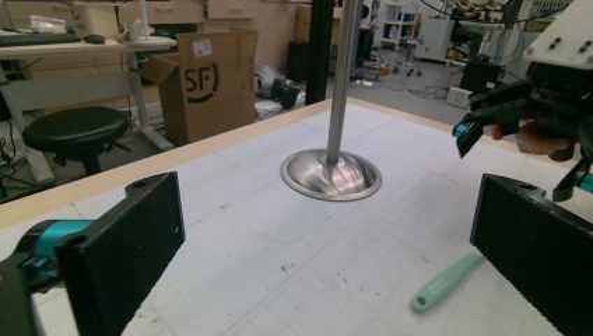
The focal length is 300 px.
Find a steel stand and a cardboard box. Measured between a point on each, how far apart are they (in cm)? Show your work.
Steel stand: at (332, 172), depth ≈ 44.8 cm
Cardboard box: at (203, 84), depth ≈ 168.9 cm
Gap across the image ≈ 74.1 cm
Depth gap = 168.9 - 44.8 = 124.1 cm
Distance = √(gap across the image² + depth gap²) = √(74.1² + 124.1²) = 144.5 cm
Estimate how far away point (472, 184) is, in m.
0.461
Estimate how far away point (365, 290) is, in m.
0.279
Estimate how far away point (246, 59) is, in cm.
184.6
